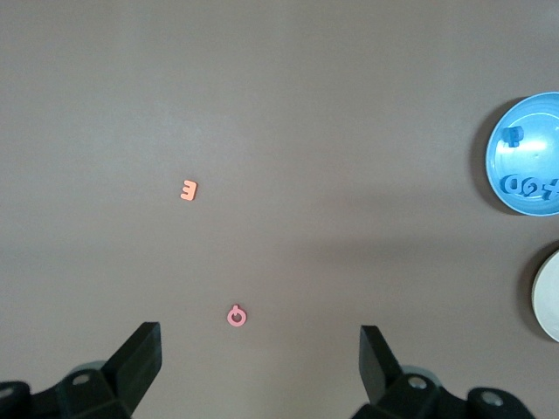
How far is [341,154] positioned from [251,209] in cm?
17.8

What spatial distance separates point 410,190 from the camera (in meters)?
0.576

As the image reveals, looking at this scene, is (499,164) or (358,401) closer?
(499,164)

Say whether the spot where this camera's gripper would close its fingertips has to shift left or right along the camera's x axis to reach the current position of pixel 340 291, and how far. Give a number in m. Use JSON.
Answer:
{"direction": "right", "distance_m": 0.113}

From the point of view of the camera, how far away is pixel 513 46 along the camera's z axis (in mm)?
544

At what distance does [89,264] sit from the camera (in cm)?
59.2

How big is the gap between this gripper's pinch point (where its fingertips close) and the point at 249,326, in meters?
0.470

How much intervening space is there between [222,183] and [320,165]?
6.65 inches

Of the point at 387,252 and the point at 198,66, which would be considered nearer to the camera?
the point at 198,66

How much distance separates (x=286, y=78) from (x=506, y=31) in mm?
360

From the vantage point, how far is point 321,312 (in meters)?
0.606

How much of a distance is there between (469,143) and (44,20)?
719 mm

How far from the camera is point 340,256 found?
23.28 inches

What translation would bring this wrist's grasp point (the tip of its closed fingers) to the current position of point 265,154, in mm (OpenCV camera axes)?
(-17, -161, 402)

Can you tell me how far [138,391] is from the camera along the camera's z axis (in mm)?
129

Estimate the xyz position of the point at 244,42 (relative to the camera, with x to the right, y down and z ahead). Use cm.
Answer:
(-6.1, -27.5, 54.1)

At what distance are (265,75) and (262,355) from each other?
489 mm

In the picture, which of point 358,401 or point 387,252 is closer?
point 387,252

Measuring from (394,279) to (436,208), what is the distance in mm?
144

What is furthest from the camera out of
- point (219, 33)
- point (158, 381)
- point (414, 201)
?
point (158, 381)

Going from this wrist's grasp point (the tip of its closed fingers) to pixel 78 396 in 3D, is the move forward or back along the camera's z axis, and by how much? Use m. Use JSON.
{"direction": "back", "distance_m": 0.067}

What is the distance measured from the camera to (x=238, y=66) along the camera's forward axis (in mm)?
547

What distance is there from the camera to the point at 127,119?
21.94 inches

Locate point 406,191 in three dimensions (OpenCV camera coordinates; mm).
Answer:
(212, -37, 576)

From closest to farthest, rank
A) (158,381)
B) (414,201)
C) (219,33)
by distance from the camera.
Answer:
(219,33)
(414,201)
(158,381)

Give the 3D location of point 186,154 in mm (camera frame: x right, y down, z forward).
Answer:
(-160, -98, 566)

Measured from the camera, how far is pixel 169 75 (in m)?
0.548
